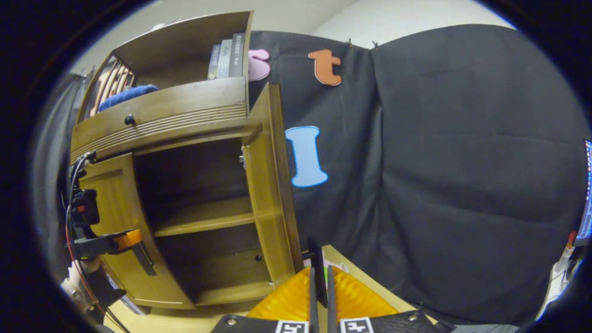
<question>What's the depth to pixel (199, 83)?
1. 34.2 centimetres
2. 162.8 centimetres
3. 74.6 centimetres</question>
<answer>1</answer>
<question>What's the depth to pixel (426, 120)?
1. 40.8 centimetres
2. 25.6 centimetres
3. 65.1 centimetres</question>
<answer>3</answer>
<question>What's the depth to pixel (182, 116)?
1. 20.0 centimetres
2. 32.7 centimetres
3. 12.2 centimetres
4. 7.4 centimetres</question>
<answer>2</answer>
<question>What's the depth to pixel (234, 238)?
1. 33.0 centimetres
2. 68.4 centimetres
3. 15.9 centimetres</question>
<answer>2</answer>
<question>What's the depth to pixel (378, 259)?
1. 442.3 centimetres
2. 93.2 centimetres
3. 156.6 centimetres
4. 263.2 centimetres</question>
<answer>2</answer>
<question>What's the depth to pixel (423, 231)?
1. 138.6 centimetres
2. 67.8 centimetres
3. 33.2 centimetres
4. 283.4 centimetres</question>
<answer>2</answer>
